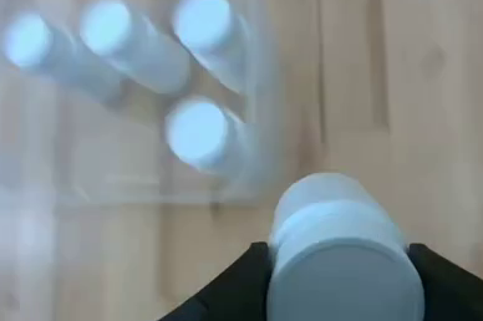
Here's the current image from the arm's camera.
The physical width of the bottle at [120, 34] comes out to 37 mm.
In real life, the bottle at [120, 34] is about 82 mm long.
